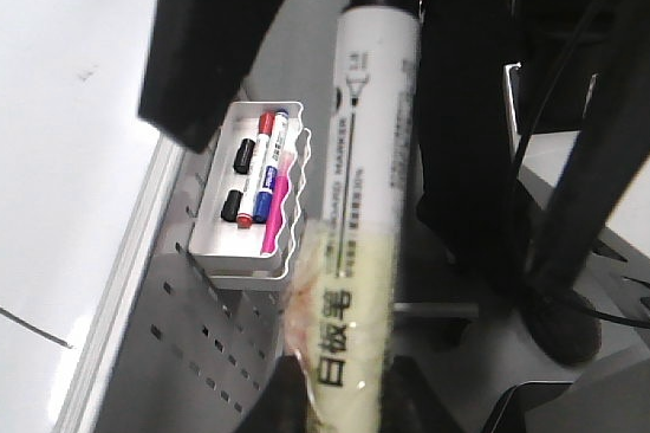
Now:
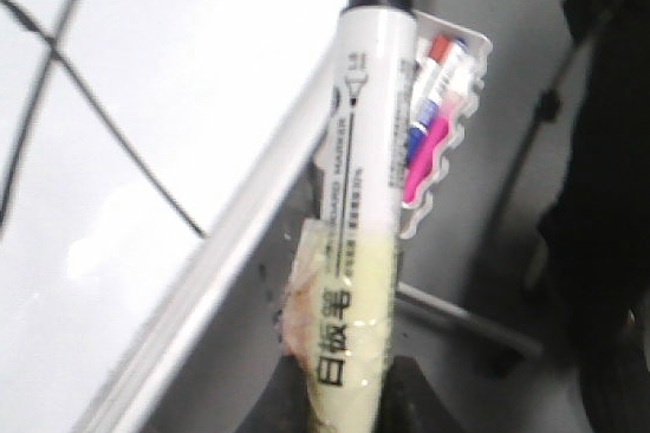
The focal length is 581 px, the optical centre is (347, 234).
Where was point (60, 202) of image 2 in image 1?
out of view
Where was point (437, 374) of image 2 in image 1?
hidden
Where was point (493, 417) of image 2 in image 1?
[463, 381]
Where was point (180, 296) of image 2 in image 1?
[72, 397]
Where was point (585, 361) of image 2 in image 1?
[519, 302]
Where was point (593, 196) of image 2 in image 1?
[443, 173]
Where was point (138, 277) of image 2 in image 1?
[37, 397]
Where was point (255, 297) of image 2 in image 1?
[177, 371]
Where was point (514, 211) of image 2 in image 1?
hidden
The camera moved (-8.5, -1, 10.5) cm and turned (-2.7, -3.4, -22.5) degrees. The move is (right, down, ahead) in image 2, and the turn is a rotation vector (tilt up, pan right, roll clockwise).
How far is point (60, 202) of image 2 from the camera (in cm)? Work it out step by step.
Same point in image 1: out of view, so can't triangulate
Depth ≈ 20.4 cm
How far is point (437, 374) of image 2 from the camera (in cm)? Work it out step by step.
Same point in image 1: hidden, so can't triangulate
Depth ≈ 109.1 cm
